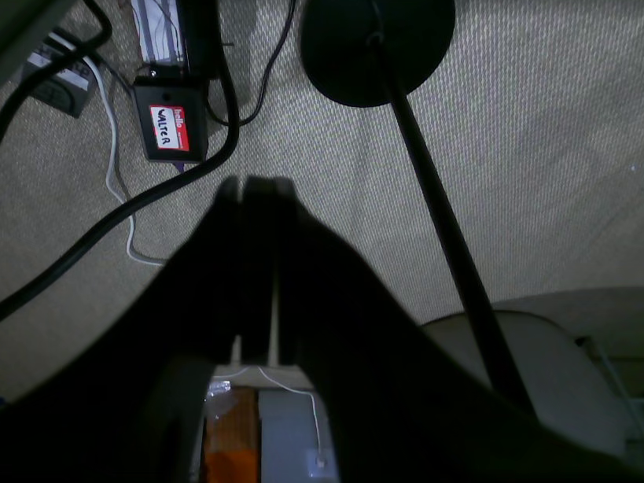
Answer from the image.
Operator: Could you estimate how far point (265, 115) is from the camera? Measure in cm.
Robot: 68.7 cm, roughly.
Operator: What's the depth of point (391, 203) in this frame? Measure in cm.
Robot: 85.8 cm, roughly.
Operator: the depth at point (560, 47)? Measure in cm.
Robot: About 66.9 cm from the camera.
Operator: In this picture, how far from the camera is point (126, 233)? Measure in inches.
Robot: That's 33.5 in.
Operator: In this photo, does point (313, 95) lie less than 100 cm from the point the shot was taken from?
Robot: Yep
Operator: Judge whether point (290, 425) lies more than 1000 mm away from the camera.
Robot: Yep
